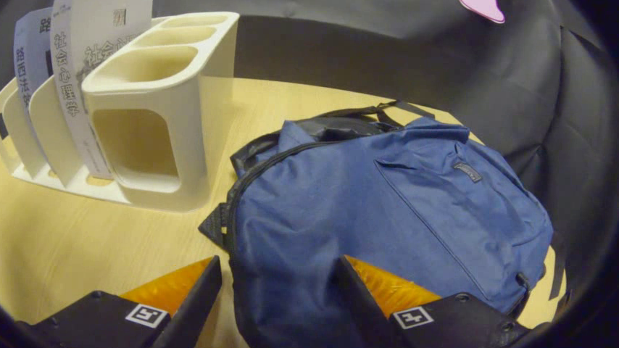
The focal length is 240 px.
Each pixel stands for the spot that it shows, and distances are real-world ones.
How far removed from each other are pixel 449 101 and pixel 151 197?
77.2 cm

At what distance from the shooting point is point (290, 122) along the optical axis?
30.7cm

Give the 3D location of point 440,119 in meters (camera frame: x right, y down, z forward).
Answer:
(0.375, -0.174, 0.590)

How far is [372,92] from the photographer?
0.619 m

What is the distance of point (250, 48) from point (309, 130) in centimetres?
39.8

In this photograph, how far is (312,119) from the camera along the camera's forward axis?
33.2cm

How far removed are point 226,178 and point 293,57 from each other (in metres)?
0.437

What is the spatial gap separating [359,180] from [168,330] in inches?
8.74

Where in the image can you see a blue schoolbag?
[368, 221]

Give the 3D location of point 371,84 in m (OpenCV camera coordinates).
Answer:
(0.176, -0.275, 0.600)

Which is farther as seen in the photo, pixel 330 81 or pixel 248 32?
pixel 330 81

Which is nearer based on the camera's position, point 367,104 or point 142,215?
point 142,215

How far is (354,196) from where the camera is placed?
0.750ft

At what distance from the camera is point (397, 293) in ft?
0.329

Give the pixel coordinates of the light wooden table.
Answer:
(56, 250)

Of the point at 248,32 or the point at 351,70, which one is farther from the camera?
the point at 351,70

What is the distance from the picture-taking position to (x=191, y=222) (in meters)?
0.226

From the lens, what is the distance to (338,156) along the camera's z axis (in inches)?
10.52

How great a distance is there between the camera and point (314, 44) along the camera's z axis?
1.692ft
